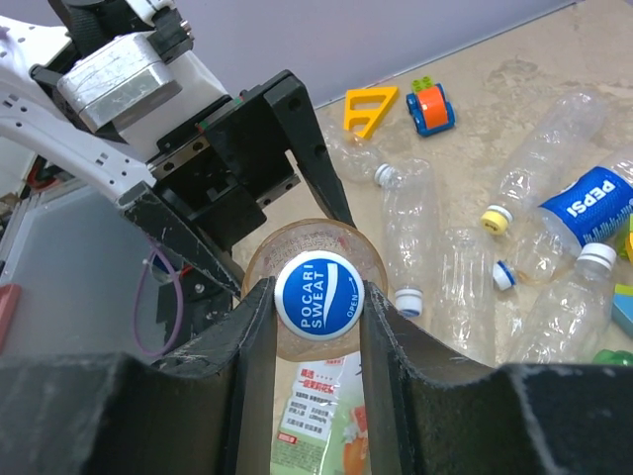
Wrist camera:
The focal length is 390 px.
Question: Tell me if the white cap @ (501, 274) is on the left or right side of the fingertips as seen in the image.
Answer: right

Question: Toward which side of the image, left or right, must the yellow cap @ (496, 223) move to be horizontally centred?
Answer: left

